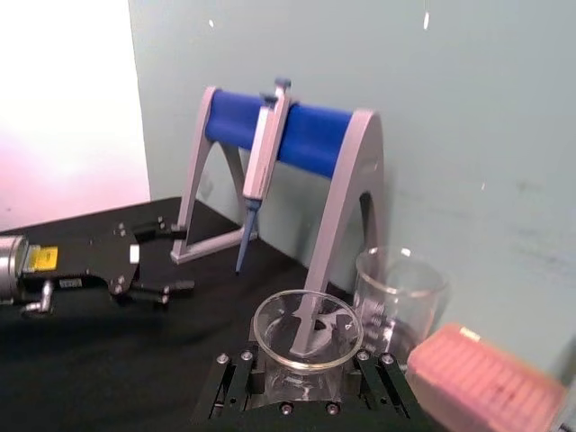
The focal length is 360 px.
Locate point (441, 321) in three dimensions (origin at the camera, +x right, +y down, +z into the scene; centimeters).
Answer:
(18.9, 12.8, 42.8)

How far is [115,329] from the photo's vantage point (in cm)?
43.5

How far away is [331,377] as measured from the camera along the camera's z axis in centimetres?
13.7

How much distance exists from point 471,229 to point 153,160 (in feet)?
2.950

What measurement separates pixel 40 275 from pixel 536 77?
0.468 meters

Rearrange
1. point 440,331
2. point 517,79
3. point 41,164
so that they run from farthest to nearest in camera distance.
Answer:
point 41,164, point 440,331, point 517,79

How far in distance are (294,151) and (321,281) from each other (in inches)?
5.80

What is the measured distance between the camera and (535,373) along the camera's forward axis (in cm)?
33.7

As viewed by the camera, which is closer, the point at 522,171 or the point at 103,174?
the point at 522,171

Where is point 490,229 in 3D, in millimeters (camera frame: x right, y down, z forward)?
(210, 14, 362)

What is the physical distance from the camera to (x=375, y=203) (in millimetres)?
392

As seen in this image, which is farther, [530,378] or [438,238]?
[438,238]

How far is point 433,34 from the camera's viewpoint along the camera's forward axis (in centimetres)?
36.0

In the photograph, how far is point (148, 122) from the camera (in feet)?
3.262

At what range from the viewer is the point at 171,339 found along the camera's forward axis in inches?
16.76

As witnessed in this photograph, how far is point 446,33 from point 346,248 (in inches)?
11.79

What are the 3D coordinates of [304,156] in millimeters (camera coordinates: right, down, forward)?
(21, -66, 392)

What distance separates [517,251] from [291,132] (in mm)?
265

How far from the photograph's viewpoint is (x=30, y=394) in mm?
346

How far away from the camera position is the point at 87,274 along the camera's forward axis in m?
0.325

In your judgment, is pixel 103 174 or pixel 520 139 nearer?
pixel 520 139

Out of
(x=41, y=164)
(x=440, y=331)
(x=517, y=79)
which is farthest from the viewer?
(x=41, y=164)

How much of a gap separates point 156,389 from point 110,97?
85.2 cm
